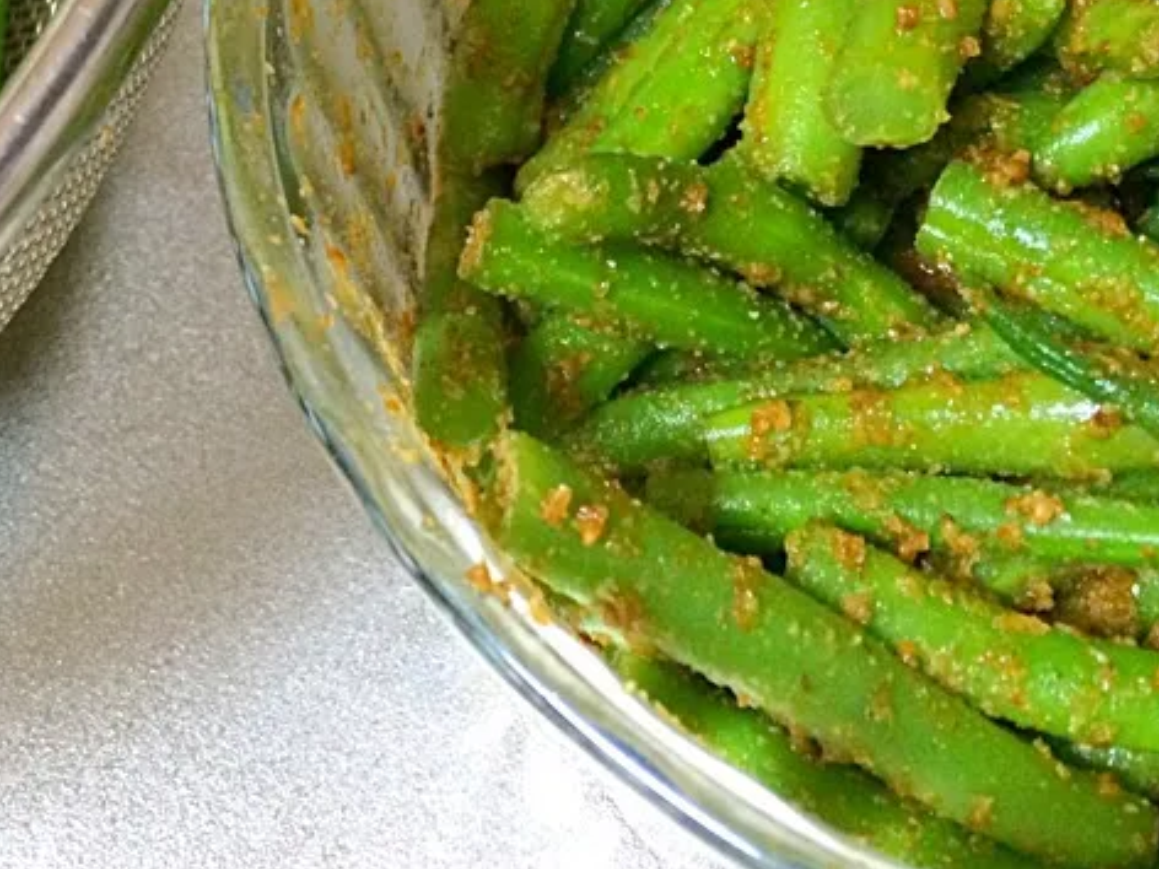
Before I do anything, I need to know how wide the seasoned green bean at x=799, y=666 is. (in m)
0.010 m
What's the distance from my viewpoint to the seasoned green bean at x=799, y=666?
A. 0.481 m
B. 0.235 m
B
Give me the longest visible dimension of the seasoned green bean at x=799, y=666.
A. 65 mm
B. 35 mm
A
